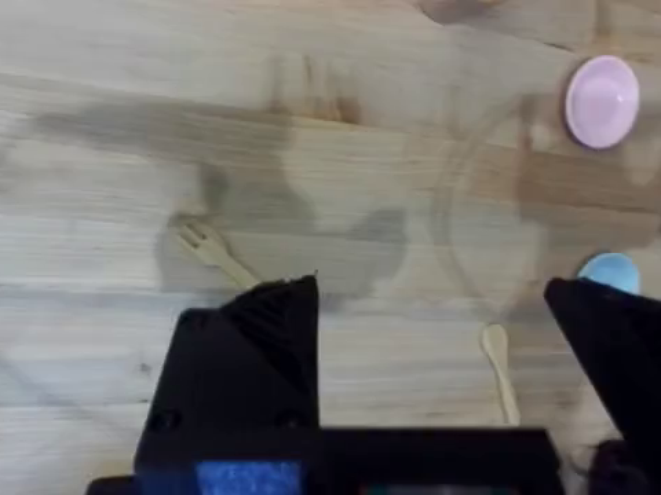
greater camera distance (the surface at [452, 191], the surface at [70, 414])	the surface at [452, 191]
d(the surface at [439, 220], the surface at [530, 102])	13 centimetres
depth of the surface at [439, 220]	43 centimetres
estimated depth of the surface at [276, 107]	38 centimetres
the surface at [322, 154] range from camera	39 centimetres
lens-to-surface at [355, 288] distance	42 centimetres
